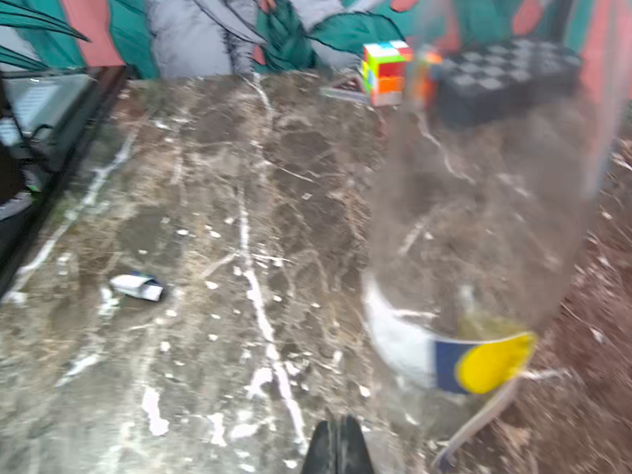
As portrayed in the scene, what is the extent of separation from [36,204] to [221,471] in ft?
1.014

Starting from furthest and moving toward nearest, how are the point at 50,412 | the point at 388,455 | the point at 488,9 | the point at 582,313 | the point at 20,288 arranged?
the point at 20,288 → the point at 582,313 → the point at 50,412 → the point at 388,455 → the point at 488,9

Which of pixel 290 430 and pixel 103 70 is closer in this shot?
pixel 290 430

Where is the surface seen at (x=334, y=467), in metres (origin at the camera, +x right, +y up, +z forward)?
(0.004, -0.044, 0.075)

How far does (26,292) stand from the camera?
0.305 metres

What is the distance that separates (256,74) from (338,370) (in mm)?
450

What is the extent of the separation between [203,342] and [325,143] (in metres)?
0.254

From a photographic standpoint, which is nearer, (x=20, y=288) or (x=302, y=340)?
(x=302, y=340)

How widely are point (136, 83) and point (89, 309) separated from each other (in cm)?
37.7

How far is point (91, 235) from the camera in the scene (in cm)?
34.3

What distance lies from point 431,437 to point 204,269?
0.207 meters

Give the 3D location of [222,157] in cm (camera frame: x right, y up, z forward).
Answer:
(-10.5, 8.5, 41.6)

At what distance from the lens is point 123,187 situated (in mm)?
387

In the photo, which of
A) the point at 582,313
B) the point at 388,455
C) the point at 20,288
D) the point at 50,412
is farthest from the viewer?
the point at 20,288

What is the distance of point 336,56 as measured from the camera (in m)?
0.601

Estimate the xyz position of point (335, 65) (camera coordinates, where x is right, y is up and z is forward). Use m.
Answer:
(0.035, 0.273, 0.609)

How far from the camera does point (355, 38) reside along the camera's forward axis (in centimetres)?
58.4

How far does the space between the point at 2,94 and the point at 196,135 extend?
0.587 feet

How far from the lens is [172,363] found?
25.9 cm

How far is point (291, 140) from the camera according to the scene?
43.2 cm

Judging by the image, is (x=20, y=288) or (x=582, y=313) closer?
(x=582, y=313)

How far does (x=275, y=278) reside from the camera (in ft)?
0.991

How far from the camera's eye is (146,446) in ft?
0.740
